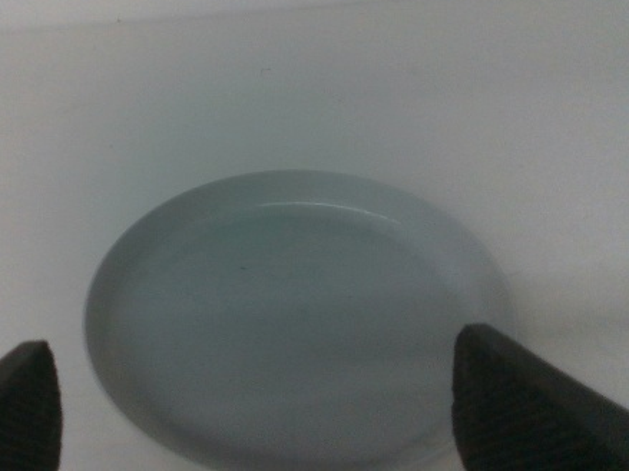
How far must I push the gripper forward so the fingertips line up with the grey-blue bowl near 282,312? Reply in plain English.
16.9 centimeters or so.
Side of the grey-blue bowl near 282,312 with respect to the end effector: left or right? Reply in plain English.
Right for the grey-blue bowl near 282,312.
